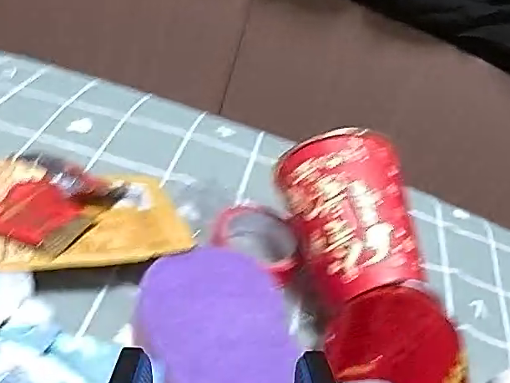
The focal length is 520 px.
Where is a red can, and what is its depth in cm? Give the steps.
Position in the image: (340, 181)
Endpoints: (295, 234), (404, 196)
Size in pixels = √((404 - 295)² + (234 - 196)²) = 115 px
True size ≈ 5.7 cm
Depth = focal length × true size / size in pixels = 520 × 5.7 / 115 = 25.8 cm
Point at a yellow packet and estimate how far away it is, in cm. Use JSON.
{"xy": [136, 231], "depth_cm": 24.5}
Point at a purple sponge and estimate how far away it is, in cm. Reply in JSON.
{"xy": [210, 314], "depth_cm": 20.7}
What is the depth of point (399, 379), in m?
0.173
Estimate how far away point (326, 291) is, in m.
0.233
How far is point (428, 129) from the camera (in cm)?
53.6
